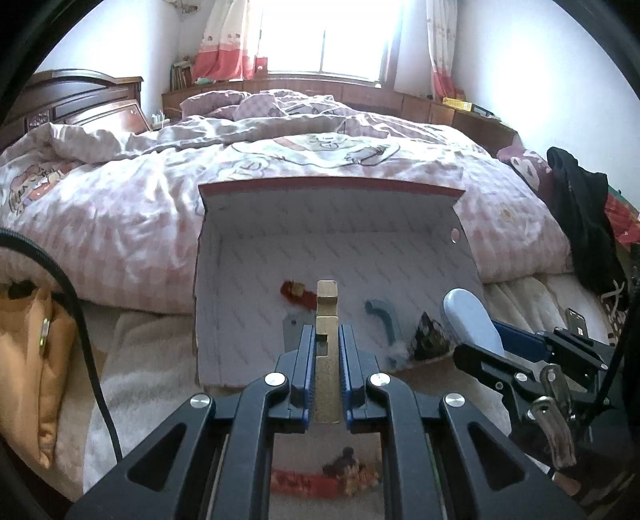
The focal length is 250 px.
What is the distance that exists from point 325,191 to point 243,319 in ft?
0.48

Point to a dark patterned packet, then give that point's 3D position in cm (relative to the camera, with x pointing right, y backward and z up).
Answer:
[430,334], at (10.4, -22.1, -6.5)

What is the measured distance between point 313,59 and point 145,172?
2.67 meters

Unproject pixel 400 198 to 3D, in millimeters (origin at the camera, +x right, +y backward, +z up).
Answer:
(80, -244, 74)

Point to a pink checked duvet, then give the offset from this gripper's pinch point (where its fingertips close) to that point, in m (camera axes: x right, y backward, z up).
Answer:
(160, 200), offset (-0.228, -0.145, 0.129)

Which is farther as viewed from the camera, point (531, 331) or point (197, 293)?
point (531, 331)

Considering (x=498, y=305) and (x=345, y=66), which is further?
(x=345, y=66)

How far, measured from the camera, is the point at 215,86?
156.6 centimetres

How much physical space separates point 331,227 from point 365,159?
176 millimetres

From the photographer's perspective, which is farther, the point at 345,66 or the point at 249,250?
the point at 345,66

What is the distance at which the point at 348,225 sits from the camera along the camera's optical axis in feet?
0.93

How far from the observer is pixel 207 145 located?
0.42 meters

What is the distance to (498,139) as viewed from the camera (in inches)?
66.17

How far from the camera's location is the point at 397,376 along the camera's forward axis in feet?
0.73

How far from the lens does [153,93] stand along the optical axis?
126.1 cm

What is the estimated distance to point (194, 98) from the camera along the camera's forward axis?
818mm

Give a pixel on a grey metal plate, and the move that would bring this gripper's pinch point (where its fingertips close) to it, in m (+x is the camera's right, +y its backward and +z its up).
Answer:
(294, 324), offset (-0.029, -0.100, -0.019)

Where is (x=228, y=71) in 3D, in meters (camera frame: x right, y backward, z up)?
(-0.873, -1.548, 1.778)

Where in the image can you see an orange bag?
[36, 360]

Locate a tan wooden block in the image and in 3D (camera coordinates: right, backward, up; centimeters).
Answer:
[327,316], at (0.1, -12.5, -2.5)

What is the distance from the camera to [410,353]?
0.746 ft

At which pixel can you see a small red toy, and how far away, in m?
(296, 294), 0.235 m

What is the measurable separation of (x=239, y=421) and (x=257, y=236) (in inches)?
9.29
